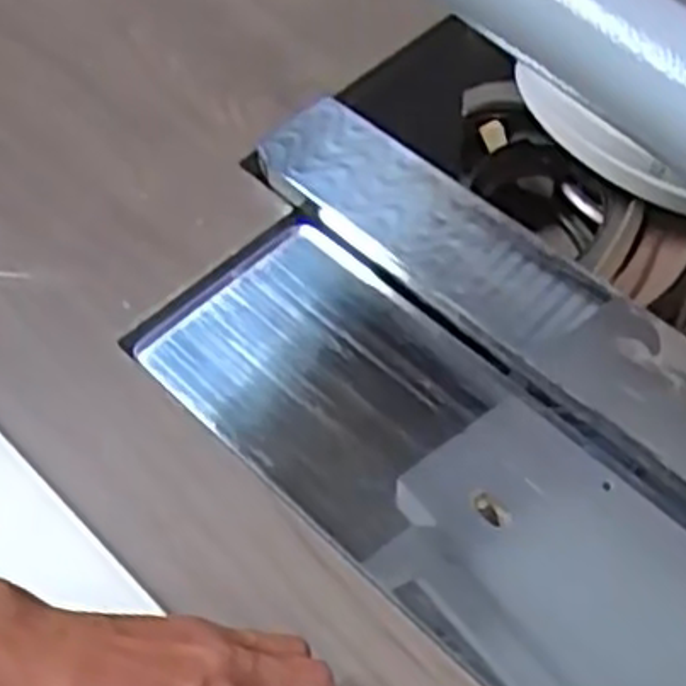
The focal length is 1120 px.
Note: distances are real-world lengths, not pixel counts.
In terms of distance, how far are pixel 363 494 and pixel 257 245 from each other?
0.574 feet

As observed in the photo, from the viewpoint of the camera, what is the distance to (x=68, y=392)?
23.82 inches

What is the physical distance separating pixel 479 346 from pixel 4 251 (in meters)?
0.286

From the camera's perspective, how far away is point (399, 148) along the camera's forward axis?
676mm

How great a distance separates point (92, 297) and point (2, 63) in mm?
229

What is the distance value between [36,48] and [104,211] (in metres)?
0.181

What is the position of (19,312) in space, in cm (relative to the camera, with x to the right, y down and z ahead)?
(-18.6, -1.8, 64.5)

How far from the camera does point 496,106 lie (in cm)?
124.4

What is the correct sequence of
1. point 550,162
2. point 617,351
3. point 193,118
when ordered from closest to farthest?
point 617,351 < point 193,118 < point 550,162

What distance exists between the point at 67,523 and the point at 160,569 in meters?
0.052

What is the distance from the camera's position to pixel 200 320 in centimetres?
63.8

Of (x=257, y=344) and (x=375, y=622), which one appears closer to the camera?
(x=375, y=622)

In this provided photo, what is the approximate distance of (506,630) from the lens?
89.2cm

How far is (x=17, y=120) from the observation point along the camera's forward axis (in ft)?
2.431

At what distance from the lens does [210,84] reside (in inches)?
29.62

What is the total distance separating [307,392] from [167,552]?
4.64 inches

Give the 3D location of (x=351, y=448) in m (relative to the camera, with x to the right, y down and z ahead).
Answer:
(0.004, 0.055, 0.588)

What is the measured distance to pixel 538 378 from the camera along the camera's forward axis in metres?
0.591

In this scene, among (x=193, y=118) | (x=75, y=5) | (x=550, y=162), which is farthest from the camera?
(x=550, y=162)

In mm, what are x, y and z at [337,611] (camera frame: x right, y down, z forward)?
(-2, 129, 538)

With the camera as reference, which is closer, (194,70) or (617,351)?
(617,351)

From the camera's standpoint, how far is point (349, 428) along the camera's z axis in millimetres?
597
